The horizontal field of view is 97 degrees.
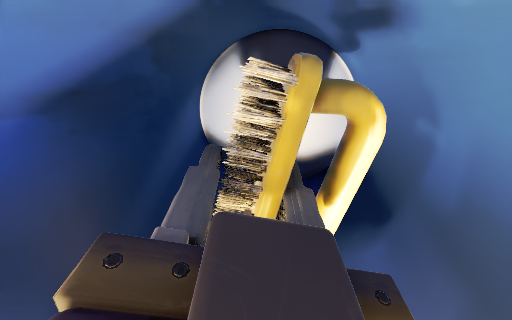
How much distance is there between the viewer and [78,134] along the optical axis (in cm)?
13.7

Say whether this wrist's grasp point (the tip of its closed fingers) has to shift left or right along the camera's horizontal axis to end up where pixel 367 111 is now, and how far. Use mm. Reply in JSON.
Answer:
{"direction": "right", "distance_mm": 60}

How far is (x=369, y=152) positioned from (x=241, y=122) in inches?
2.79

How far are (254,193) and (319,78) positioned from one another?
69mm

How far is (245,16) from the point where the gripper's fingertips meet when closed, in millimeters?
117

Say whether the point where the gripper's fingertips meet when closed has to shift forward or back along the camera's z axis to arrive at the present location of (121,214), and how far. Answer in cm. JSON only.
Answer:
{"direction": "forward", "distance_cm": 2.6}

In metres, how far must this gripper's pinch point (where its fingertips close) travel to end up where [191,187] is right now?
0.058

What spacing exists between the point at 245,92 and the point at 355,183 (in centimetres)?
8.2

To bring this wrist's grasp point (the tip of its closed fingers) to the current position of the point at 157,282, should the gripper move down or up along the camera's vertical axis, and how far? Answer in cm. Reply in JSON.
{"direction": "down", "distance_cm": 2.5}

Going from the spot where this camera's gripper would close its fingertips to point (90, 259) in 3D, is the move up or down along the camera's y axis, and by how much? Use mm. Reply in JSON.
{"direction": "down", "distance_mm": 20}

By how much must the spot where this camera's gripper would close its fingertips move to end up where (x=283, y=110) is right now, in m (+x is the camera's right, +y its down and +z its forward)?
(0.018, -0.031, -0.047)

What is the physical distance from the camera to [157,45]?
146 mm

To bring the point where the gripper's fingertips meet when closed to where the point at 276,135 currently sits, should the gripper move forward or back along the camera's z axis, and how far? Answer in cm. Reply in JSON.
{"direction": "back", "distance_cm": 4.5}

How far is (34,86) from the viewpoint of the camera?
0.097 m

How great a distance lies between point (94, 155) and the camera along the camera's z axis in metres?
0.156

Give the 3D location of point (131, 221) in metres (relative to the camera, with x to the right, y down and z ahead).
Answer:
(-0.105, 0.052, 0.192)

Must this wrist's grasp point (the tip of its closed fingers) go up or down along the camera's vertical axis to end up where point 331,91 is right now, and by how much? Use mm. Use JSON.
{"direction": "up", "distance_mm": 40}

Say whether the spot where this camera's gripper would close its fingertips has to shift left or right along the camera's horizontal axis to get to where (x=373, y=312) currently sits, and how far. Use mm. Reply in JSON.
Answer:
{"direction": "right", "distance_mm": 38}

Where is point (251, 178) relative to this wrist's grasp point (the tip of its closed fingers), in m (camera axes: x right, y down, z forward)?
(0.002, 0.004, -0.029)

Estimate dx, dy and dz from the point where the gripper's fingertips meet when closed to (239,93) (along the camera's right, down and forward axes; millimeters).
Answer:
(-16, -90, 127)
